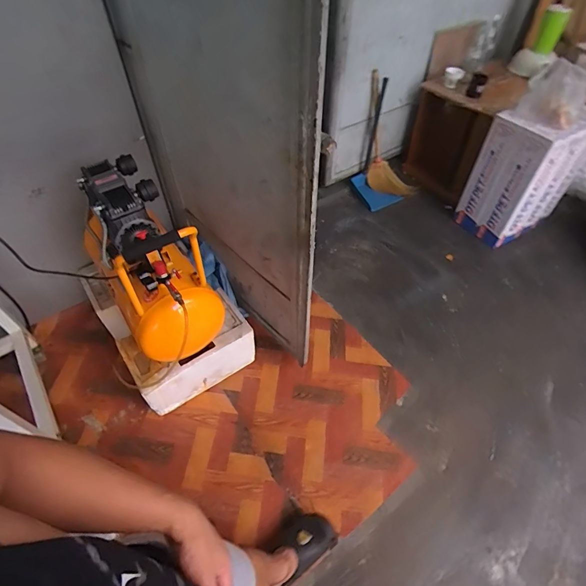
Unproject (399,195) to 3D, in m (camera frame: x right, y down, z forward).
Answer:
(0.751, -0.685, 2.573)

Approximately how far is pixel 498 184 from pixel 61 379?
2390 mm

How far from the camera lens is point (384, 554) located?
1210mm

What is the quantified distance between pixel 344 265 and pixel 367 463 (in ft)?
3.535

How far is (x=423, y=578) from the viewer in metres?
1.167

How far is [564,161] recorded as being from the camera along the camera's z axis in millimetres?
1870

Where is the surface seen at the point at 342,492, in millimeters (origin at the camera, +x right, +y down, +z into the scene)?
(176, 714, 1307)

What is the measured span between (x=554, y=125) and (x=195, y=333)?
1.887 m

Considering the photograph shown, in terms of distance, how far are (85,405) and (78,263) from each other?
2.050 feet

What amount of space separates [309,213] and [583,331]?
1.734 metres

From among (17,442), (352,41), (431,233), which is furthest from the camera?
(431,233)

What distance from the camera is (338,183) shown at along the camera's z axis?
262.8 cm

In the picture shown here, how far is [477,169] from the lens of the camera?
2091 millimetres

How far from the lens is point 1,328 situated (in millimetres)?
1465

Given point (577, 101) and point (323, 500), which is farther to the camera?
point (577, 101)

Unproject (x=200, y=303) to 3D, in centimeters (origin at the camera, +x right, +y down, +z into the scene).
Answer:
(-31.1, 3.4, 122.6)

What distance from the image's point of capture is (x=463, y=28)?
2193mm

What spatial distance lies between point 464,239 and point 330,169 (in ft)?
3.122

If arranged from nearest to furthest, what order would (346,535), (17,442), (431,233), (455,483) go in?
1. (17,442)
2. (346,535)
3. (455,483)
4. (431,233)

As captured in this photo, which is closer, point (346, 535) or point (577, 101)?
point (346, 535)

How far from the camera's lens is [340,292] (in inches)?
79.03

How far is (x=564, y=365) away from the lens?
5.558ft
